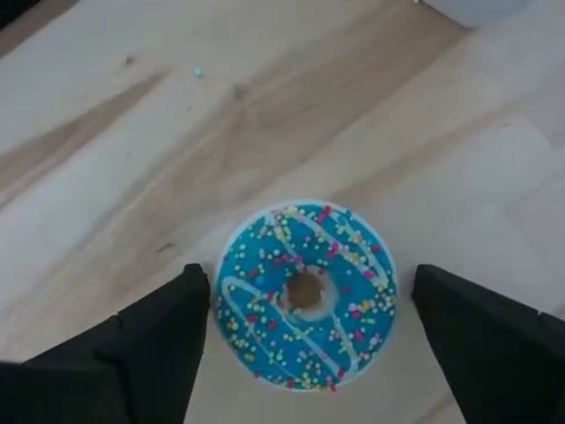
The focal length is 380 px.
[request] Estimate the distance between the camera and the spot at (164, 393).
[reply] 7.4 centimetres
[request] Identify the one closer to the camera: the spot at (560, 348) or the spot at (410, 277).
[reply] the spot at (560, 348)
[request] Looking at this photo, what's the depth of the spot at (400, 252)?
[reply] 11.0 centimetres
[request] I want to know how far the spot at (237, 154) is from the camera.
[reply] 11.4 centimetres
